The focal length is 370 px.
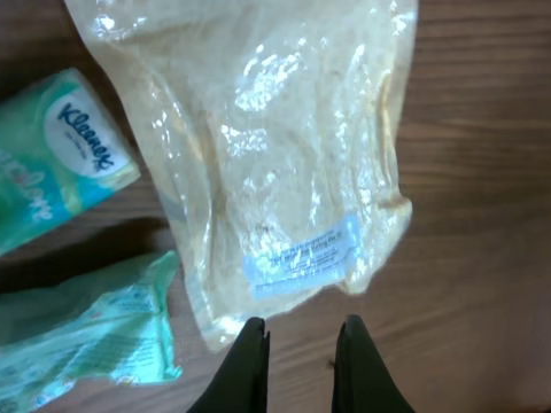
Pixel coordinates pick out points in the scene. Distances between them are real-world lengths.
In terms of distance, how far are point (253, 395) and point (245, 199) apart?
0.133 meters

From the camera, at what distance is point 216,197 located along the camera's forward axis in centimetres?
18.6

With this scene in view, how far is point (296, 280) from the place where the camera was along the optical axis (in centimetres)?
21.5

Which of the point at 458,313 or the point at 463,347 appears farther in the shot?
the point at 463,347

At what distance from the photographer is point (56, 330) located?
0.180 meters

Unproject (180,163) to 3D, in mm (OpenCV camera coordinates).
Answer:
(-44, -20, 176)

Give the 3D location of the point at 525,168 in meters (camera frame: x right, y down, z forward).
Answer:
(0.195, -0.030, 0.287)

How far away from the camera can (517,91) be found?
25.5 cm

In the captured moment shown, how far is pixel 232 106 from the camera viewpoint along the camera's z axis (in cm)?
16.9

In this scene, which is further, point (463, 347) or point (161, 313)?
point (463, 347)

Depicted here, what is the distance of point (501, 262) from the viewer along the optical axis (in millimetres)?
322

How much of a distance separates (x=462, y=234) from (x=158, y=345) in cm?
23.6

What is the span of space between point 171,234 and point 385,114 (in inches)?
5.40

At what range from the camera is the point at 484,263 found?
314 millimetres

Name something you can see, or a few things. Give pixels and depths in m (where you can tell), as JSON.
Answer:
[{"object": "green packet", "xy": [49, 337], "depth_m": 0.181}, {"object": "Kleenex pack", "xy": [28, 161], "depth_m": 0.151}, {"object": "small white-and-blue printed label", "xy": [301, 255], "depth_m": 0.208}, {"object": "clear plastic pouch", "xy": [270, 149]}]

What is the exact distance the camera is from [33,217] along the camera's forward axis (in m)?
0.159

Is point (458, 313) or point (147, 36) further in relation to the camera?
point (458, 313)

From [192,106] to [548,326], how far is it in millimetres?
431
